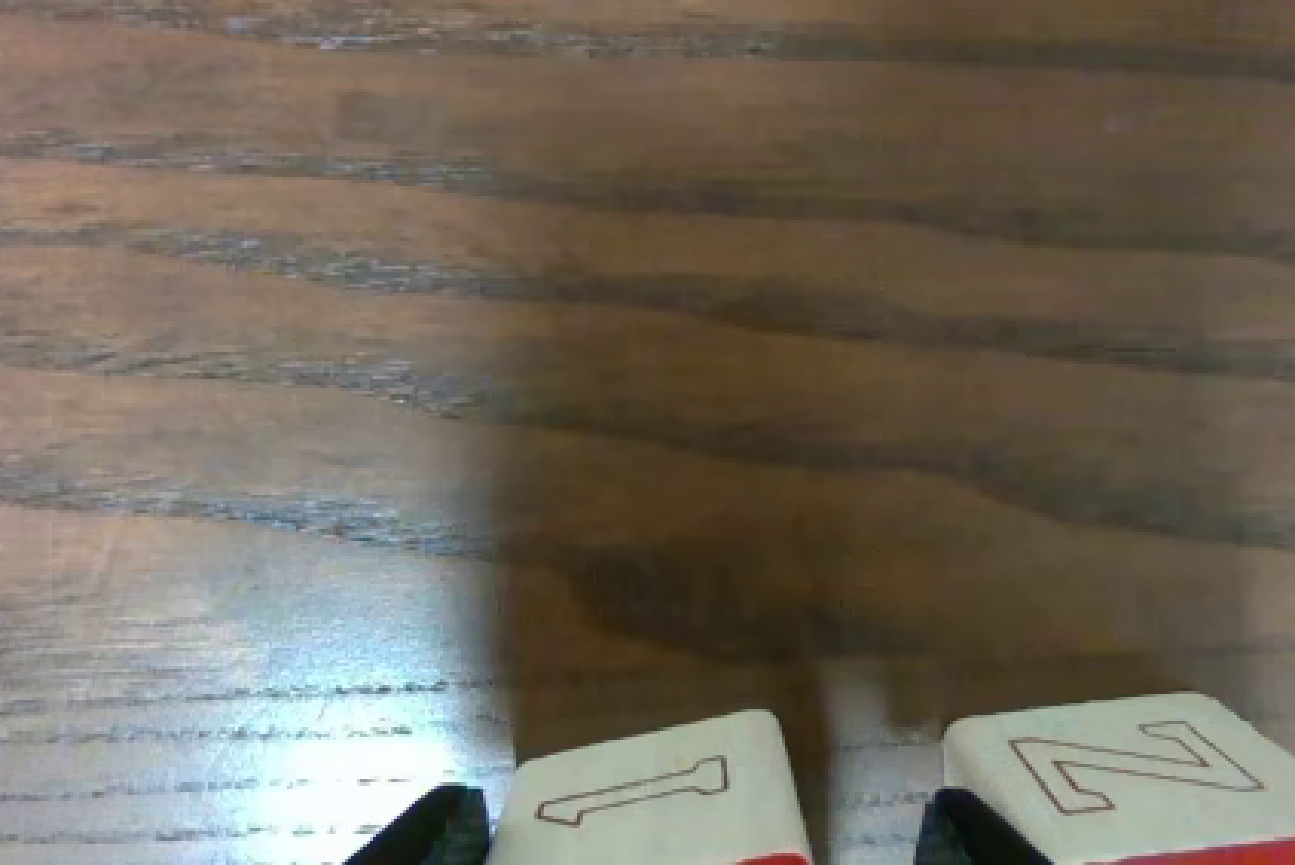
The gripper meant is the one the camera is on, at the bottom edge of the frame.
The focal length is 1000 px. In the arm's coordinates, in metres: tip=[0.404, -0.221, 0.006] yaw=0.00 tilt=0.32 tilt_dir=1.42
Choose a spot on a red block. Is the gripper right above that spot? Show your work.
Red block: pixel (639, 802)
Spot straight below the gripper: (684, 839)
Gap right in the picture ≈ -0.004 m
Gap up in the picture ≈ 0.005 m
Picture right, in the arm's axes = (cos(yaw), sin(yaw)) = (cos(0.00), sin(0.00)) = (1.000, 0.000)
Picture up, in the arm's axes = (-sin(yaw), cos(yaw)) = (0.000, 1.000)
Move = gap right × picture right + gap up × picture up = -0.004 × (1.000, 0.000) + 0.005 × (0.000, 1.000) = (-0.004, 0.005) m
Goal = tip + move = (0.404, -0.221) + (-0.004, 0.005) = (0.400, -0.216) m
Length of the move = √((-0.004)² + 0.005²) = 0.006 m
Lined up (within 0.02 m)? 0.006 < 0.02, so yes
